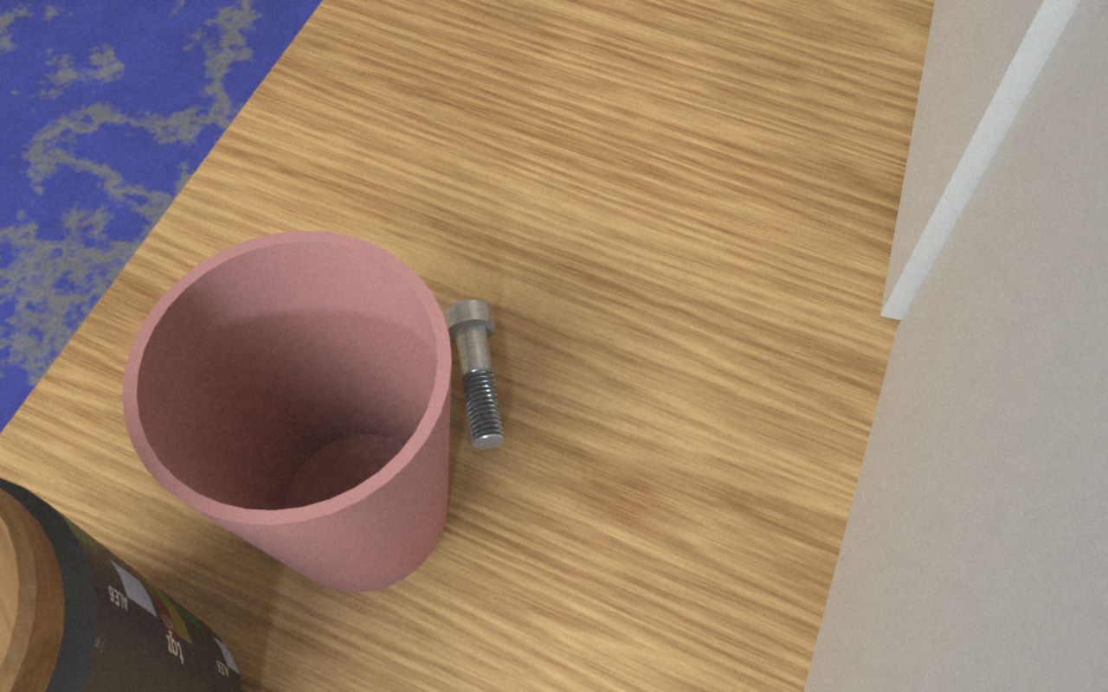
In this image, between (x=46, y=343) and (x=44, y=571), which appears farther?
(x=46, y=343)

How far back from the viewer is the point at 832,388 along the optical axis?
1.069 feet

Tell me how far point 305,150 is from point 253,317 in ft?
0.42

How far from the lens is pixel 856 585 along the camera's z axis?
0.26 metres

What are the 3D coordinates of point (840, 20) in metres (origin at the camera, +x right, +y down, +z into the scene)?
(0.106, -0.121, 0.395)

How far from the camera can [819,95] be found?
37.9 centimetres

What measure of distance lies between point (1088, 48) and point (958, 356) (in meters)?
0.06

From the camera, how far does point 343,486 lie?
309 mm

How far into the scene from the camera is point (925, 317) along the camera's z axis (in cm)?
28.3

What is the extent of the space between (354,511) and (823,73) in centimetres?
25.2

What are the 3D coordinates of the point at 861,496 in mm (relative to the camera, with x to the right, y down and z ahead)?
(85, 41, 294)

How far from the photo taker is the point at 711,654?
0.29 metres

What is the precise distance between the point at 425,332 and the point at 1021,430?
0.13 m

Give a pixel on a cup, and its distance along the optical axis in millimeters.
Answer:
(301, 404), 295 millimeters

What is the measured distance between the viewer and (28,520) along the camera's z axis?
187mm

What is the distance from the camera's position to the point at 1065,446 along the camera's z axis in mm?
133

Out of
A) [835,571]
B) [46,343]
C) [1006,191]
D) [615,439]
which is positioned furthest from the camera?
[46,343]

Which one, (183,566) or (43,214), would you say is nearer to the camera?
(183,566)
